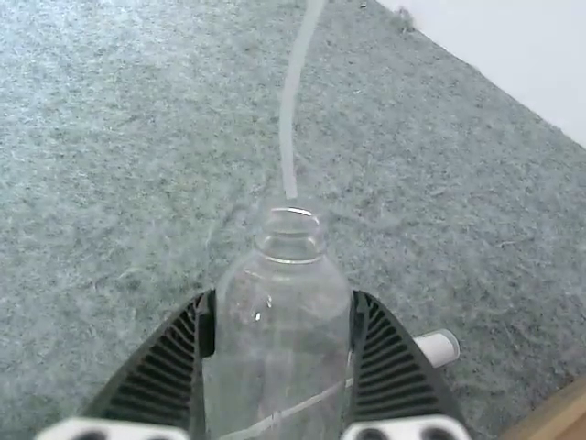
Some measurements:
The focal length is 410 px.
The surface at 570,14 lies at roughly 35.1 cm from the camera.
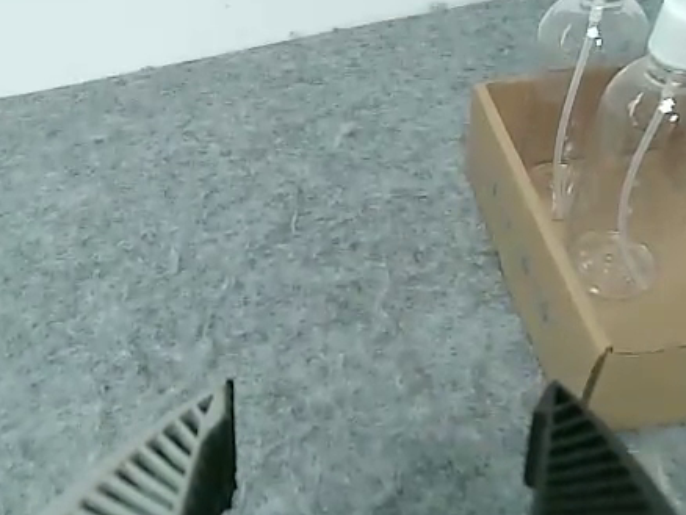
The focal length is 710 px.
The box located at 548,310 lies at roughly 25.0 cm from the camera.
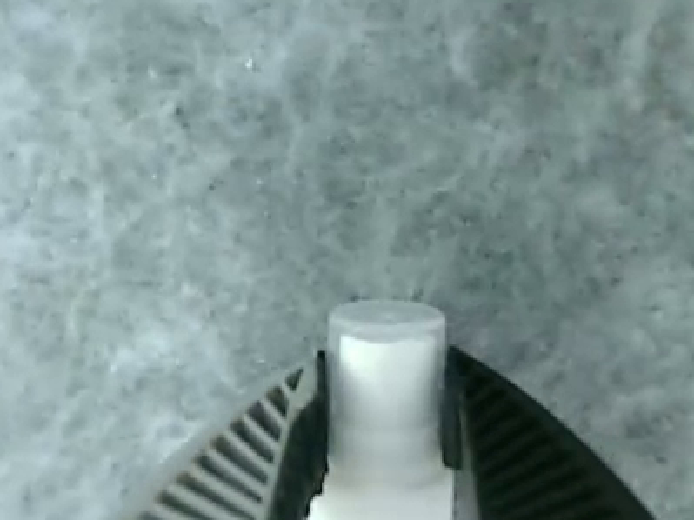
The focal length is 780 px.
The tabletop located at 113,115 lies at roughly 11.9 cm from the camera.
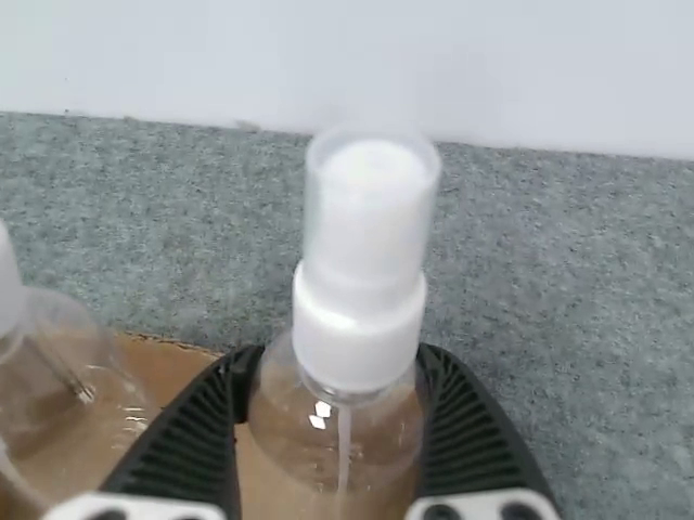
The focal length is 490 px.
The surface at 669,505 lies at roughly 22.8 cm from the camera.
